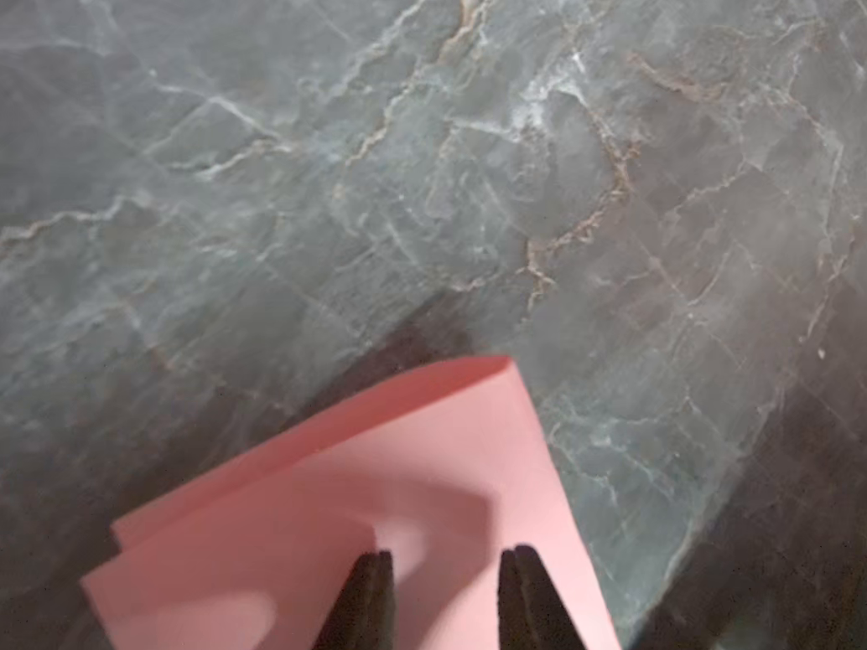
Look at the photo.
- Need to align with the pink sheet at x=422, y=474: what's my horizontal and vertical correction?
- 0.004 metres to the left, 0.015 metres up
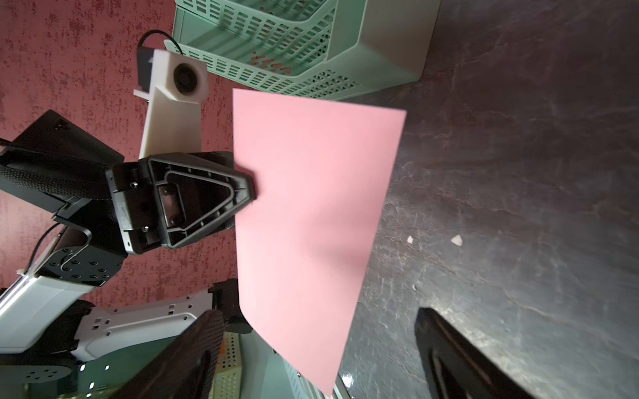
- Need to align with the paper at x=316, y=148: what's my horizontal and vertical correction?
(1) 0.000 metres to the left, 0.057 metres down (2) 0.000 metres to the left, 0.057 metres up
- 2
